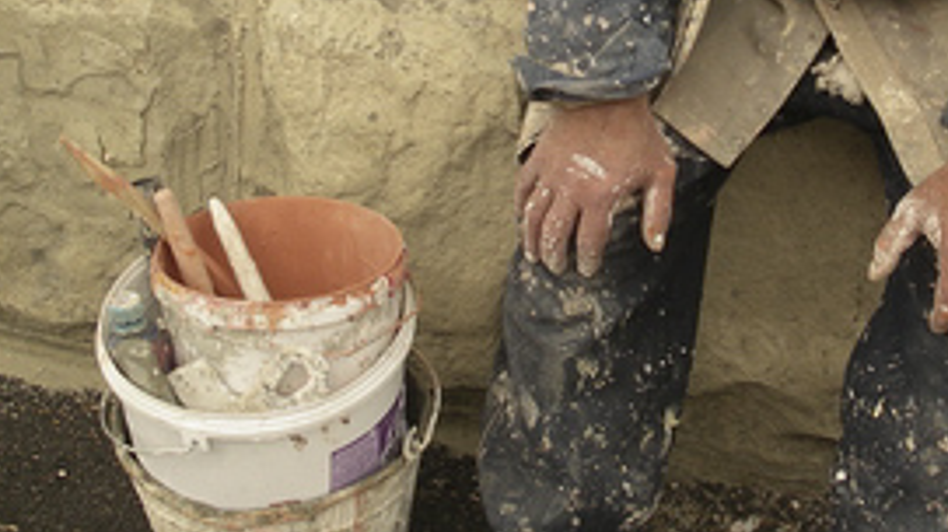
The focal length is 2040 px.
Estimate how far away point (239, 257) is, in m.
2.438
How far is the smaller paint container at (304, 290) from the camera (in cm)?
237.5
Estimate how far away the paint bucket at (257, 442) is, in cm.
239.1
